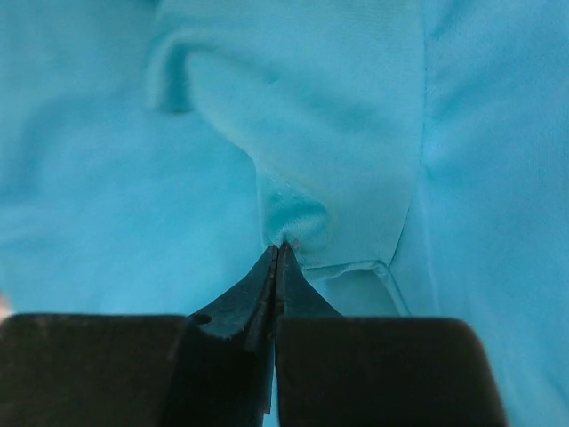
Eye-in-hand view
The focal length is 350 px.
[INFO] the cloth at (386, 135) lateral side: right
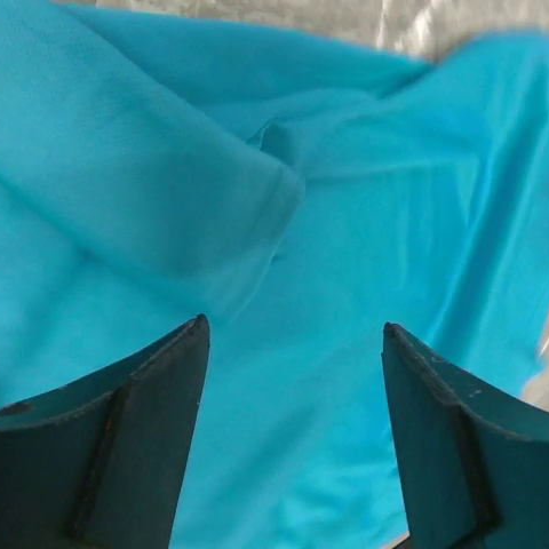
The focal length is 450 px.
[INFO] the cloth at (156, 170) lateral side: left
